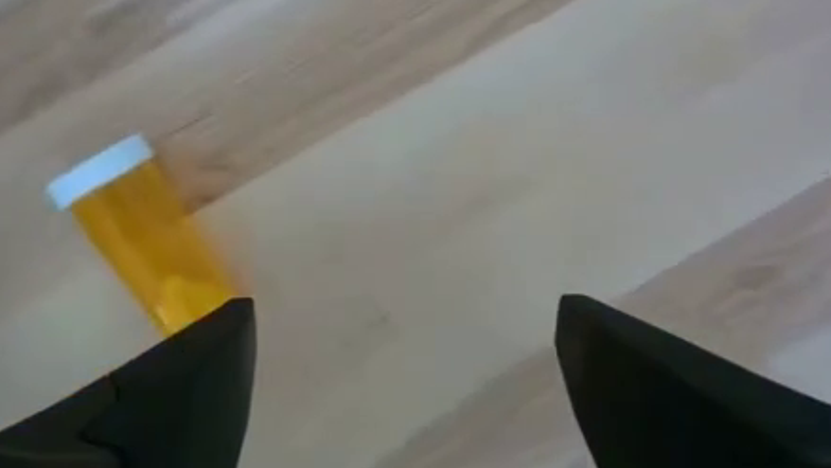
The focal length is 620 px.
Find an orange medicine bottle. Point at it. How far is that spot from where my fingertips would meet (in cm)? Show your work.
Where the fingertips would meet: at (407, 325), depth ≈ 11.0 cm
Orange medicine bottle: at (114, 190), depth ≈ 16.5 cm
Forward = object depth - fingertip depth = 16.5 - 11.0 = 5.5 cm
Right of the fingertips ≈ -7.4 cm
Down from the fingertips ≈ -2.7 cm
Straight-line distance = sqrt(forward^2 + right^2 + down^2) = sqrt(5.5^2 + (-7.4)^2 + (-2.7)^2) = 9.6 cm
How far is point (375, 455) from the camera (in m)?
0.188
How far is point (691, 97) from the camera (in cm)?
18.0
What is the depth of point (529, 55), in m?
0.172
